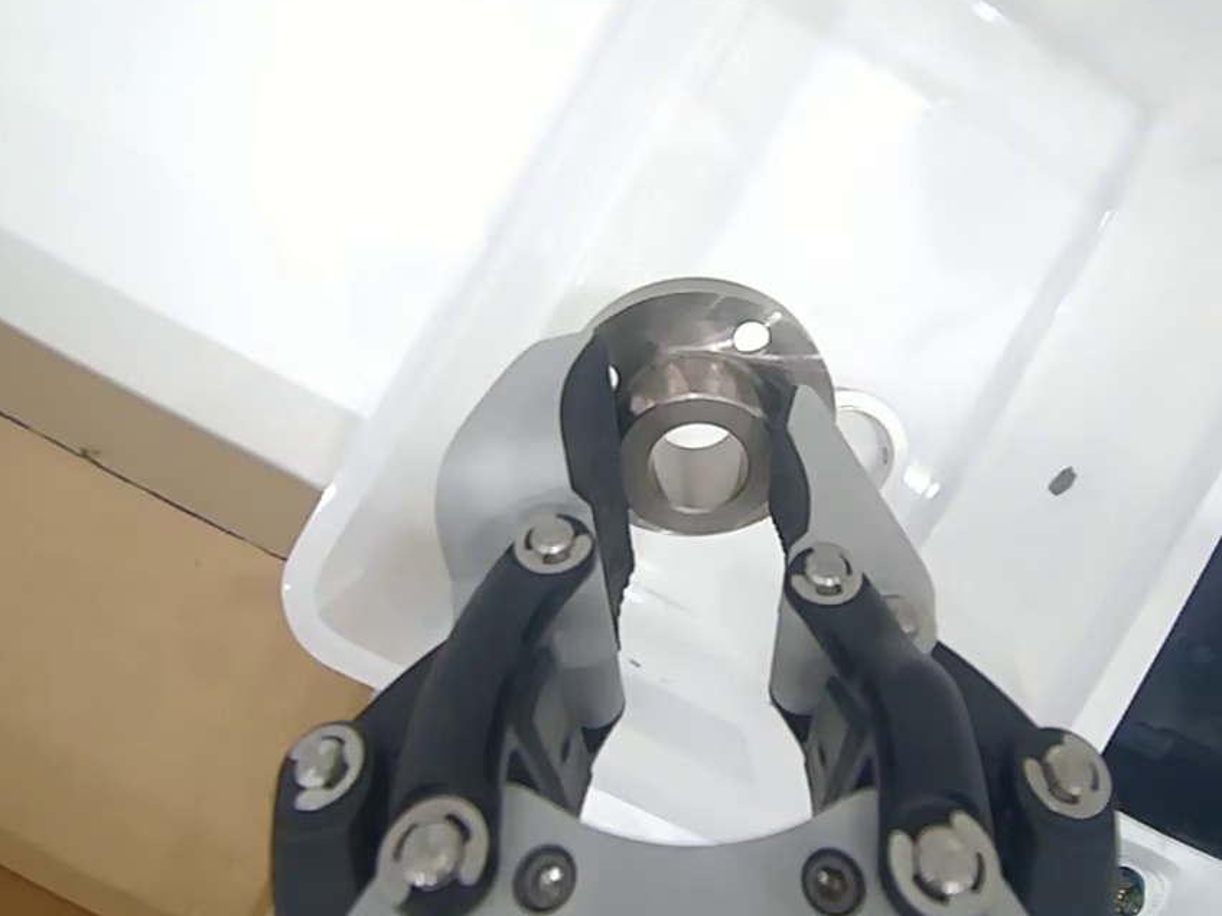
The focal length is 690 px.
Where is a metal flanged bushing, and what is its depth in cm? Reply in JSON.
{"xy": [703, 357], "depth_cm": 13.5}
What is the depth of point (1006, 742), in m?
0.076
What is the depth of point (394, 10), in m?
0.249
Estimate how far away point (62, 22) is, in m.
0.240
